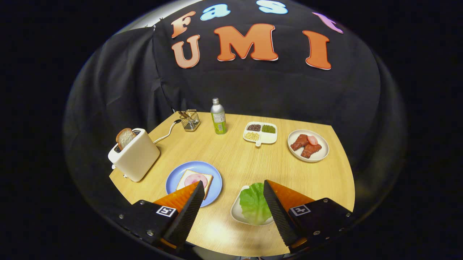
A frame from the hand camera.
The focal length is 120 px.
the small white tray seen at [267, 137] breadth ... 161 millimetres
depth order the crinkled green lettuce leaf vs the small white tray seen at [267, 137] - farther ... The small white tray
